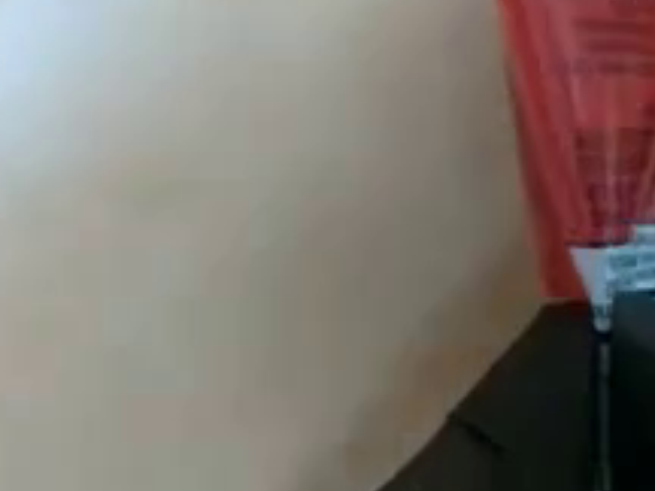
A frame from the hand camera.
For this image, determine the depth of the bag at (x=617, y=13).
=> By my estimate, the bag at (x=617, y=13) is 0.115 m from the camera.
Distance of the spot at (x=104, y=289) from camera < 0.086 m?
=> no
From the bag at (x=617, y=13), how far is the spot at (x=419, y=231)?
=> Between the bag at (x=617, y=13) and the spot at (x=419, y=231), the distance is 0.083 m.
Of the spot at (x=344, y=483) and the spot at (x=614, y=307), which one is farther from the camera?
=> Of the two, the spot at (x=614, y=307) and the spot at (x=344, y=483), the farther is the spot at (x=344, y=483).
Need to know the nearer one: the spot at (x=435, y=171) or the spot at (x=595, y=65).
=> For the spot at (x=435, y=171) versus the spot at (x=595, y=65), closer to the camera is the spot at (x=595, y=65).
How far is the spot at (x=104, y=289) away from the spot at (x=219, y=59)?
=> The vector from the spot at (x=104, y=289) to the spot at (x=219, y=59) has a length of 0.046 m.
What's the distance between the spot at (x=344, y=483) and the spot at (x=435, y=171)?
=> Measured point to point, the spot at (x=344, y=483) and the spot at (x=435, y=171) are 0.062 m apart.
